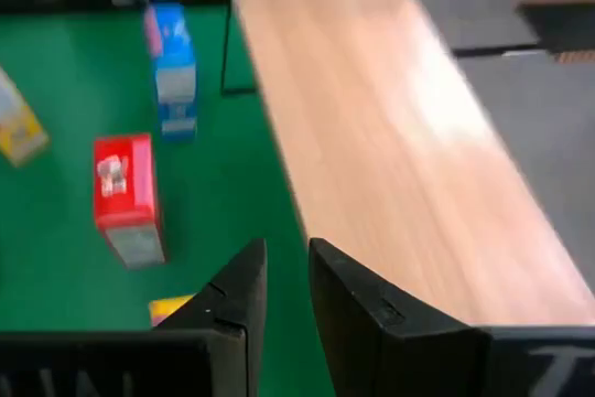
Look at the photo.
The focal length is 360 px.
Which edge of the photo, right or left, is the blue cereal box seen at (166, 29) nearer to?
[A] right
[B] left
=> B
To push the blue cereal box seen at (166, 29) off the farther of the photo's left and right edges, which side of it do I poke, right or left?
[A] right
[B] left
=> B
